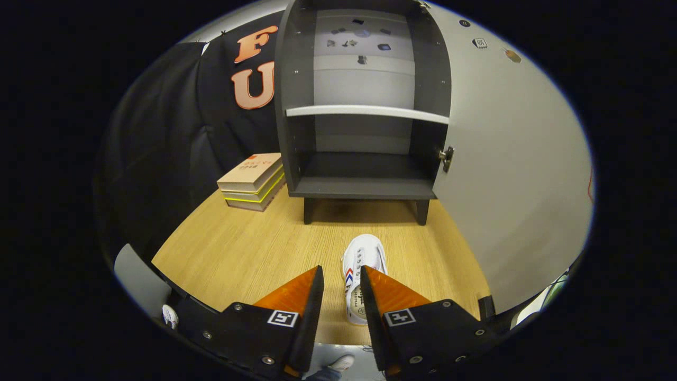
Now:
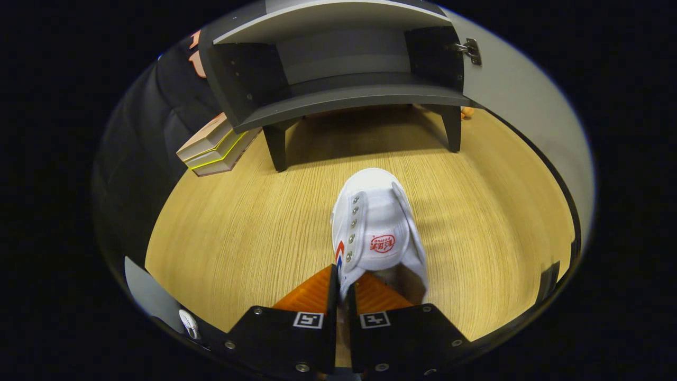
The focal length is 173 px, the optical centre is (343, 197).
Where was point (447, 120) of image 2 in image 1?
[419, 203]
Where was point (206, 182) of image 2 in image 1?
[238, 213]
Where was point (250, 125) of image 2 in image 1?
[301, 194]
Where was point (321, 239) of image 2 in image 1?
[334, 269]
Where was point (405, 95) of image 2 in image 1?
[399, 194]
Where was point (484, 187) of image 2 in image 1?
[435, 248]
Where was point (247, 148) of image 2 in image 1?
[275, 197]
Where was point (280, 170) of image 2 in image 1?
[306, 223]
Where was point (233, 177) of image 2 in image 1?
[266, 218]
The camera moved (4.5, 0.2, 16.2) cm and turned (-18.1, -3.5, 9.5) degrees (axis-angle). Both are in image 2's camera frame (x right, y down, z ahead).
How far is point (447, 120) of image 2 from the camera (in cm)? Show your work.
Match in image 1: (419, 203)
Lens distortion: too large to triangulate
Depth by eye ≈ 21.0 cm
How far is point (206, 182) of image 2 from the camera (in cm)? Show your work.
Match in image 1: (238, 213)
Lens distortion: too large to triangulate
Depth by eye ≈ 34.1 cm
